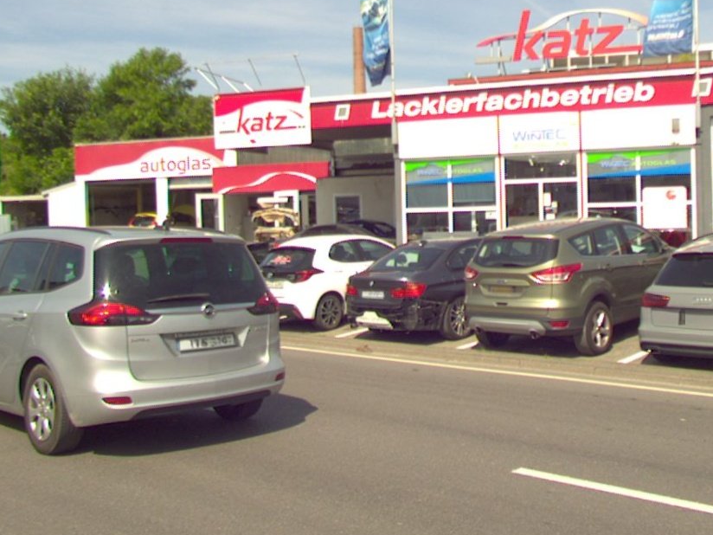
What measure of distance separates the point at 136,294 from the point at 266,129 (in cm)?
1890

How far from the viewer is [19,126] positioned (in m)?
50.6

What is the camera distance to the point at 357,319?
20.0 feet

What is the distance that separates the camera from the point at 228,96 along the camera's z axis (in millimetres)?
24432

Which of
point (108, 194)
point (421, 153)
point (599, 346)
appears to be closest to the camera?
point (599, 346)

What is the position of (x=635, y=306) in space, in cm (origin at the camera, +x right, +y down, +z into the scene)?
(318, 44, 964)

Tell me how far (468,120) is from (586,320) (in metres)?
12.2

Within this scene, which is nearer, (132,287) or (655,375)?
(132,287)

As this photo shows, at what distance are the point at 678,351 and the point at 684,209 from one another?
11.4m

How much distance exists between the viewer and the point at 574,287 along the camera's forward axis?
10414 millimetres

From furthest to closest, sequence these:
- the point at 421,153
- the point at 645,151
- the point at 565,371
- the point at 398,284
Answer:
the point at 421,153
the point at 645,151
the point at 398,284
the point at 565,371

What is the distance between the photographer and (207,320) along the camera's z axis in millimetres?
5324

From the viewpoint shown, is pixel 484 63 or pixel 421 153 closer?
pixel 421 153

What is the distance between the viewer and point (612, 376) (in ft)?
30.7

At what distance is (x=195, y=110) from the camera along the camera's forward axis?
48867mm

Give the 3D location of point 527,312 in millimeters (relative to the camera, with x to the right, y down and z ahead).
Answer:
(2135, 531, 10628)

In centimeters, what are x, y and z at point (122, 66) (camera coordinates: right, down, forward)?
(-1331, -1125, 5013)

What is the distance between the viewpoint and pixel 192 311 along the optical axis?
212 inches

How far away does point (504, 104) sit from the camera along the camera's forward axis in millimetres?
21442

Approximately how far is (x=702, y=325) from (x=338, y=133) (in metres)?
19.9

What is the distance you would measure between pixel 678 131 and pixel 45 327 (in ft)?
56.2

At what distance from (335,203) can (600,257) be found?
20187 mm

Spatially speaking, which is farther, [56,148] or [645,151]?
[56,148]
